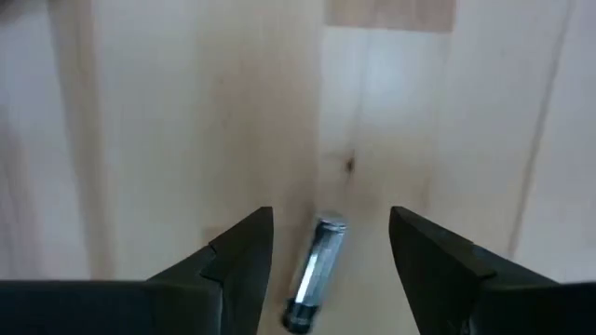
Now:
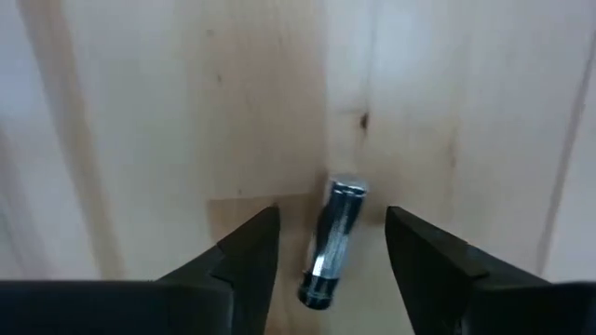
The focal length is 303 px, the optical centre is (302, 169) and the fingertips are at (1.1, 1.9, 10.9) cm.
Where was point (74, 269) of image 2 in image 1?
[67, 271]
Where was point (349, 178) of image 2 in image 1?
[334, 215]
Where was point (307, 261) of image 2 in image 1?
[291, 289]
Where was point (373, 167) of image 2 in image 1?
[356, 207]
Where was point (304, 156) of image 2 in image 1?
[294, 193]
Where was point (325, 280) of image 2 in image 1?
[307, 307]
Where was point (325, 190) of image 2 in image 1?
[311, 226]
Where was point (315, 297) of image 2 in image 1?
[296, 322]
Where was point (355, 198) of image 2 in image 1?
[338, 234]
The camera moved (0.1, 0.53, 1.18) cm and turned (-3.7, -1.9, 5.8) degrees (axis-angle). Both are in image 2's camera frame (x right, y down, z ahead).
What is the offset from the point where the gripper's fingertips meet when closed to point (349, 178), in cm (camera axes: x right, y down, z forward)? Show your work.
Match in image 1: (334, 215)
Lens distortion: small
With the camera's turn undone = (334, 215) rotated by (3.7, 1.9, -5.8) degrees = (347, 191)
Parallax in y = 191 - 178 = 13 px
Pixels from centre = 191 - 169 = 22 px
Depth = (focal length × move down - pixels from centre × move ahead) / parallax = (303 × 0.53 - 22 × 1.18) / 13 = (160.59 - 25.96) / 13 = 134.63 / 13 = 10.4 cm
Right of the camera = (x - centre x) × depth / focal length = (349 - 302) × 10.4 / 303 = 1.6 cm
Down from the camera = (y - centre y) × depth / focal length = (178 - 169) × 10.4 / 303 = 0.3 cm
From the fingertips = (right, down, depth) - fingertips = (1.6, 0.3, 10.4) - (1.1, 1.9, 10.9) = (0.5, -1.6, -0.5) cm
Between the fingers? maybe
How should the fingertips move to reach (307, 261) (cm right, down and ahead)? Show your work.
Match in image 1: (291, 289)
Lens distortion: small
With the camera's turn undone = (291, 289) rotated by (3.7, 1.9, -5.8) degrees = (312, 267)
Parallax in y = 267 - 261 = 6 px, too small to triangulate
Depth ≈ 11.0 cm
Right of the camera = (x - centre x) × depth / focal length = (307 - 302) × 11.0 / 303 = 0.2 cm
Down from the camera = (y - centre y) × depth / focal length = (261 - 169) × 11.0 / 303 = 3.3 cm
From the fingertips = (right, down, depth) - fingertips = (0.2, 3.3, 11.0) - (1.1, 1.9, 10.9) = (-0.9, 1.4, 0.1) cm
Between the fingers? maybe
